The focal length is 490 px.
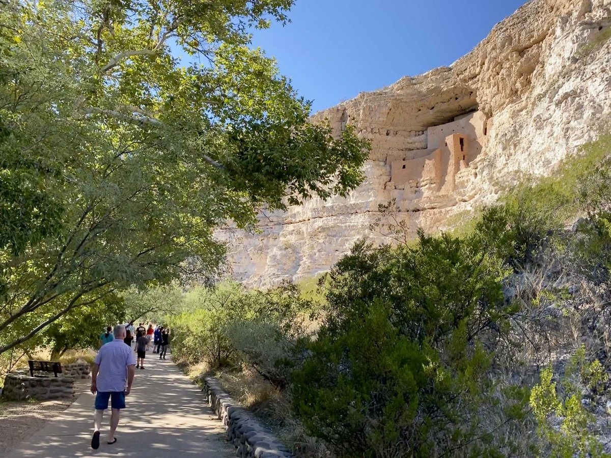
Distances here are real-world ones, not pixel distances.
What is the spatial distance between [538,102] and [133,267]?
20.5m

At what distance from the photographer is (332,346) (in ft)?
11.6

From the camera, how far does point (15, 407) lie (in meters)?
7.18

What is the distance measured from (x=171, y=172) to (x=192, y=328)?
8245mm

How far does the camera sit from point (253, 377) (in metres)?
7.38

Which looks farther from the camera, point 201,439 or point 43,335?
point 43,335

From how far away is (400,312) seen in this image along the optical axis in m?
4.36

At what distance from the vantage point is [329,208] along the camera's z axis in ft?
98.4

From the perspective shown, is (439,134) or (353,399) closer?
(353,399)

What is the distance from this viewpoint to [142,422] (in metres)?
6.42

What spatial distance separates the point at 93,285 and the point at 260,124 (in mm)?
4200

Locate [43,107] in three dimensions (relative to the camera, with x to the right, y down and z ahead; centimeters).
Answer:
(-214, -99, 403)

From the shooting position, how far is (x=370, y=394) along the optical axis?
3285 millimetres

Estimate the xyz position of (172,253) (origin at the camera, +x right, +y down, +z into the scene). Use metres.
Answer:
(-1.51, 0.28, 5.61)

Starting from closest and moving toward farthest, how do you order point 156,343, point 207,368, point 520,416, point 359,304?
point 520,416
point 359,304
point 207,368
point 156,343

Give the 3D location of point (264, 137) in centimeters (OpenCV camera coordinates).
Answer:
(-68, -150, 812)

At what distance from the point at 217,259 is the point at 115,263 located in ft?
7.45

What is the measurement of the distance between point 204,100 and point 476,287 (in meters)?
6.67

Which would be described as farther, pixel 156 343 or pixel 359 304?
pixel 156 343

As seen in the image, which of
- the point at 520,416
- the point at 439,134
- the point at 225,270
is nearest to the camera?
the point at 520,416

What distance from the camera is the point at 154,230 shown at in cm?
554

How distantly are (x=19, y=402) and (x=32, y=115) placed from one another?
5741 mm

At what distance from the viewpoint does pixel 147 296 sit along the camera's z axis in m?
21.2
